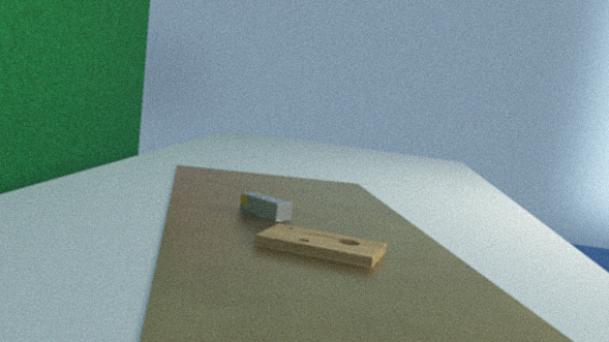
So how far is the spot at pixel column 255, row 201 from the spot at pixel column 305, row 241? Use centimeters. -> 12.3 centimetres
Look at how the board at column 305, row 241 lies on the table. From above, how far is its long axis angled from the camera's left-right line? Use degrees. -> 18°
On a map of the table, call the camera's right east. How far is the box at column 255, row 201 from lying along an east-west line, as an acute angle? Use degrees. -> 43°
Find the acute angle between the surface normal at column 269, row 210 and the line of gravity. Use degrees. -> 90°
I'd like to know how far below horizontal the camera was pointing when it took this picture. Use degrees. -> 8°
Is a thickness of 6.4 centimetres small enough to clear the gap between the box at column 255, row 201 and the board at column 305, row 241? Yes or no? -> No
